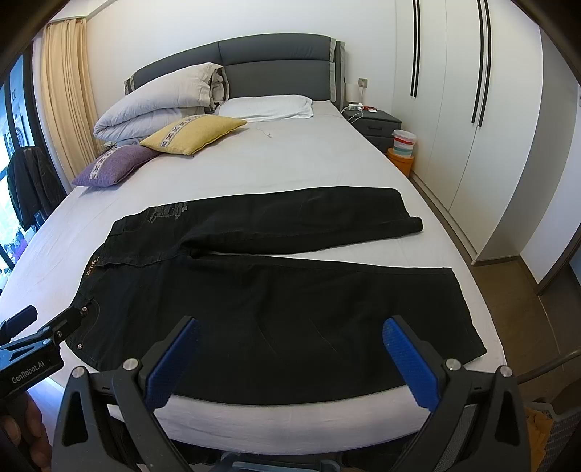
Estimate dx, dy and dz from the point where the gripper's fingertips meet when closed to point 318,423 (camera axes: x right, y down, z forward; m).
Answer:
(0.027, 0.131, 0.042)

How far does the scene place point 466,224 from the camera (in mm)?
1152

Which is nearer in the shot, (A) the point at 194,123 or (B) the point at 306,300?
(B) the point at 306,300

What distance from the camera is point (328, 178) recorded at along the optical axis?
1.943 feet

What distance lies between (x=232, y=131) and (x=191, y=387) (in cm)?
118.3

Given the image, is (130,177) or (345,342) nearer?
(345,342)

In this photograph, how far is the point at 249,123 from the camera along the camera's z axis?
3.856ft

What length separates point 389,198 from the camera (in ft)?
1.426

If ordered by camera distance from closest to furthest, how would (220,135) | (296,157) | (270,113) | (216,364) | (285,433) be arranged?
(285,433)
(216,364)
(296,157)
(220,135)
(270,113)

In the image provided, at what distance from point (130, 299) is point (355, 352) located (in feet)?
1.054

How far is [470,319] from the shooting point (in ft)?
0.765

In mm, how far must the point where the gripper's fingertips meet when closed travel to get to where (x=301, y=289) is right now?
161

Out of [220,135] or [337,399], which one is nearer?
[337,399]

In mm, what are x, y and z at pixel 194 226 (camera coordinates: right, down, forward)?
(-183, -48, 401)

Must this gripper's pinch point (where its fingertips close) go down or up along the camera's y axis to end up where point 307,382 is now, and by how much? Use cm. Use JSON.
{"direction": "down", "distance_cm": 9.7}

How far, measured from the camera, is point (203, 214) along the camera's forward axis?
42.9 centimetres

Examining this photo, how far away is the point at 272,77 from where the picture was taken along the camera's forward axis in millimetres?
1542

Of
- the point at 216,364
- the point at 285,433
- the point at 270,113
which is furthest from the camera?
the point at 270,113

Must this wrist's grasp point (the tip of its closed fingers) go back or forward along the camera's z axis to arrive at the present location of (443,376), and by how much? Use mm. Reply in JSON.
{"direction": "back", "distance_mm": 70}

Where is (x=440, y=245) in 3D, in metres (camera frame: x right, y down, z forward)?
(0.298, -0.011, 0.373)

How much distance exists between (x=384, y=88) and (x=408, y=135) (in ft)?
2.652

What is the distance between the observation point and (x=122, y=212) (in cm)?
54.5

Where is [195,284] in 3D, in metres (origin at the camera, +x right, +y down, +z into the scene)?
(-0.134, 0.047, 0.298)

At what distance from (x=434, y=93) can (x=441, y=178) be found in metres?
0.707

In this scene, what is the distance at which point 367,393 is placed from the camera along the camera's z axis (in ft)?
0.617

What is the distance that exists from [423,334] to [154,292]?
0.375m

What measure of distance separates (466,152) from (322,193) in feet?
4.356
